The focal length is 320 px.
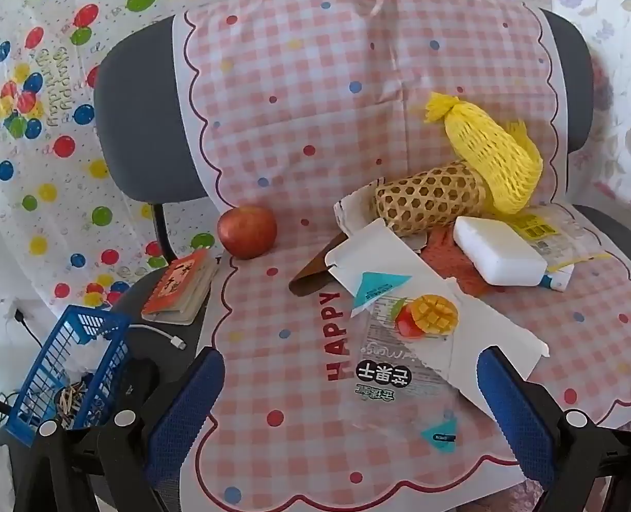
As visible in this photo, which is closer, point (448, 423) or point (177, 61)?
point (448, 423)

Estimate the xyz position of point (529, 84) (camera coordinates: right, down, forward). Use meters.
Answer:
(0.318, -0.269, 0.353)

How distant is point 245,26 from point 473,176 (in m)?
0.35

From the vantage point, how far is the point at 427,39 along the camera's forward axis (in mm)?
330

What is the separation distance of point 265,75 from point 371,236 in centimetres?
24.0

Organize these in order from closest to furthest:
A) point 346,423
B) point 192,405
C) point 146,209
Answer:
1. point 192,405
2. point 346,423
3. point 146,209

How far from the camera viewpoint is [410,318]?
0.825 ft

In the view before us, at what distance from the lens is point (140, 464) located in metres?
0.05

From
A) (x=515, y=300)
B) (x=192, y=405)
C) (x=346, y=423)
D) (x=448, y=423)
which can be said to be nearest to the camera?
(x=192, y=405)

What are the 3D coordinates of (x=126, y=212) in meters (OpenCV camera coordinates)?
(-0.379, -0.086, 0.550)

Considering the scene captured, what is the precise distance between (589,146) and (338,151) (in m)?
0.66

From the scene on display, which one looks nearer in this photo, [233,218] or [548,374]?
[548,374]

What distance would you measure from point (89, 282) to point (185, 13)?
597 mm

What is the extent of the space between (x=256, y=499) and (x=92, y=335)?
10.06 inches

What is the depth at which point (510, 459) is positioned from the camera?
173 millimetres

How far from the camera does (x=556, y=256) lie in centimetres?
26.8

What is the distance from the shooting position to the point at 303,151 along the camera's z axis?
39.1 cm

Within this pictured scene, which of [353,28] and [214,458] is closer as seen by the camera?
[214,458]

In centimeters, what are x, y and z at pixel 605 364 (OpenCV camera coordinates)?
(28.5, 10.8, 20.2)

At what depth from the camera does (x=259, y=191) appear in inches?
17.04

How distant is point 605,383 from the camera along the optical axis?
0.619ft

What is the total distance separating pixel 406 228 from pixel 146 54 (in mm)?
429

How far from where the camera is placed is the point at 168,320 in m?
0.34
